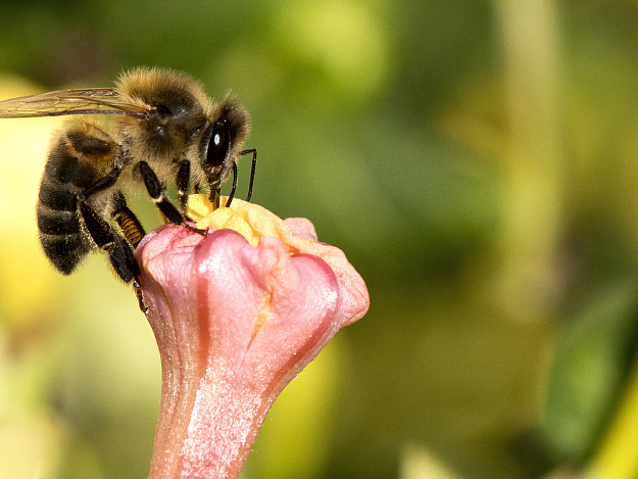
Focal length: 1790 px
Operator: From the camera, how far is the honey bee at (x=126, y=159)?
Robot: 8.5 centimeters
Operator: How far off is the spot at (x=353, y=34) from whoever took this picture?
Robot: 12.1 centimeters
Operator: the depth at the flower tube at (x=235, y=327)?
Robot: 7.4 centimeters
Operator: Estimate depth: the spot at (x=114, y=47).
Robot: 12.0 centimeters
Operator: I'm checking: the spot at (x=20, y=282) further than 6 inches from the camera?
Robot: no
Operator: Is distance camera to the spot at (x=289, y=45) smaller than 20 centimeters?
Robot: yes
